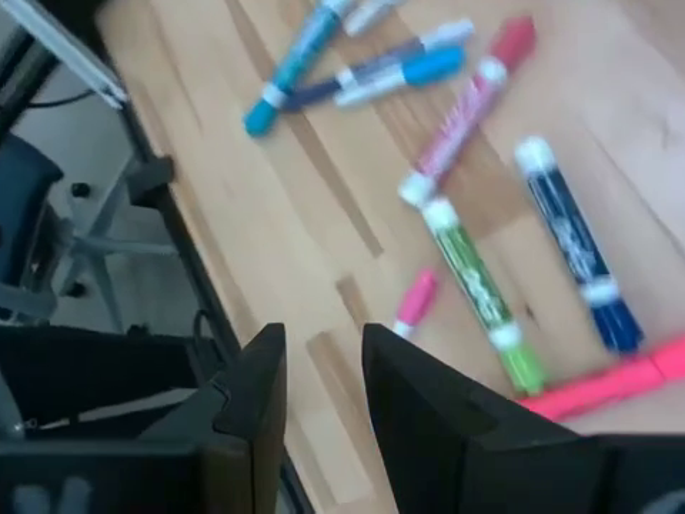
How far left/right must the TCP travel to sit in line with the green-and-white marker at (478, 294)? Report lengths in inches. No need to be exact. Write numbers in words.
Four inches right.
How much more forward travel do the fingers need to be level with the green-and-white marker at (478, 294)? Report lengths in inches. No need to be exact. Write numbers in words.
Six inches.
